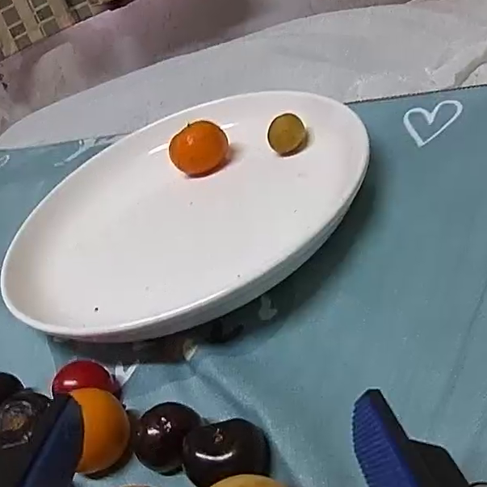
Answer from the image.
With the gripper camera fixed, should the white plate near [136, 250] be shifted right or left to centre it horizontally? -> right
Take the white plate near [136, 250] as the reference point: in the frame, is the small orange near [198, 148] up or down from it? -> up
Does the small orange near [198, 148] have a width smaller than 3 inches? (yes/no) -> Yes
